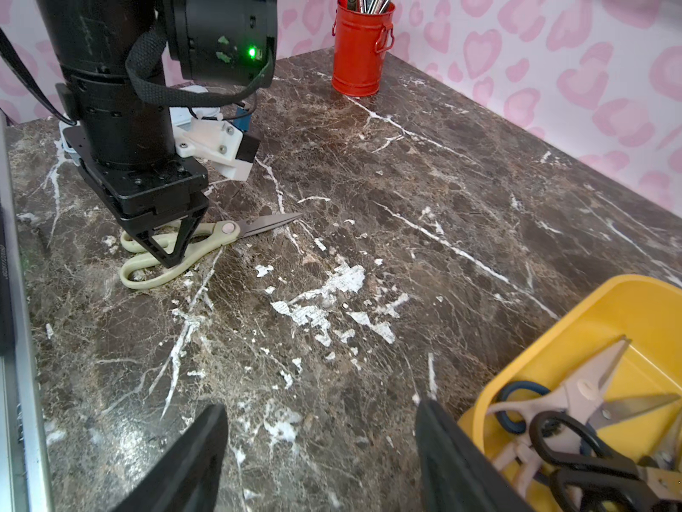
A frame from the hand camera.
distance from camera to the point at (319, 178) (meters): 0.39
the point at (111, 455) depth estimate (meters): 0.19
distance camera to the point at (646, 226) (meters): 0.41
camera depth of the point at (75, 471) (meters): 0.19
